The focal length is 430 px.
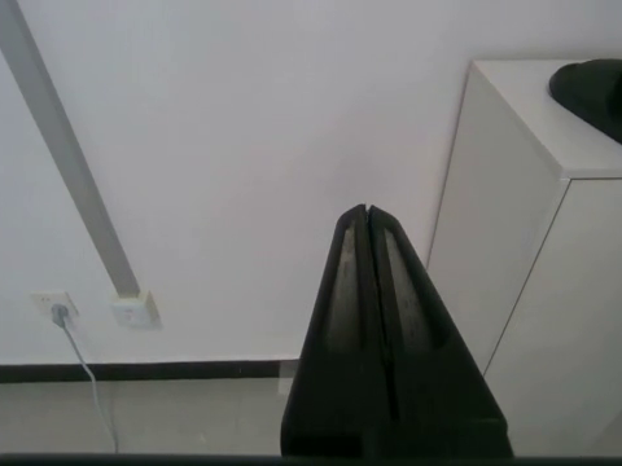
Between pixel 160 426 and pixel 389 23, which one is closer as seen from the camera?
pixel 389 23

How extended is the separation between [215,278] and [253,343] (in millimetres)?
193

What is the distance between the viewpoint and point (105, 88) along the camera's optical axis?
539mm

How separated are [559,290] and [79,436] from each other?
0.919m

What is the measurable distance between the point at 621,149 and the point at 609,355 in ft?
0.912

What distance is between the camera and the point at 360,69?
1.723 feet

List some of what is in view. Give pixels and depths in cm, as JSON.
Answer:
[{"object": "cabinet", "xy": [543, 260], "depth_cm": 35.7}]

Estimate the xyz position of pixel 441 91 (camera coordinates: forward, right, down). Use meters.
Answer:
(0.541, 0.169, -0.185)

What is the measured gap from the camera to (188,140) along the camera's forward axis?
581mm

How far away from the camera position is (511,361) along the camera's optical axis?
0.468 m

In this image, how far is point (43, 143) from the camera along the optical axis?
1.915ft

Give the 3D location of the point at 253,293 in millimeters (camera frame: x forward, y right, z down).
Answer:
(768, -105, 109)

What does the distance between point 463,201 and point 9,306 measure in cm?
80.5

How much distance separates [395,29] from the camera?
0.498m

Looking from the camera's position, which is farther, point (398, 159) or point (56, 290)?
point (56, 290)

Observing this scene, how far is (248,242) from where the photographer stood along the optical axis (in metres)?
0.694

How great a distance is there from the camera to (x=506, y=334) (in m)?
0.429

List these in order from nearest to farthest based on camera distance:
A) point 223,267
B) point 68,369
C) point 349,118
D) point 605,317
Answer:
1. point 605,317
2. point 349,118
3. point 223,267
4. point 68,369
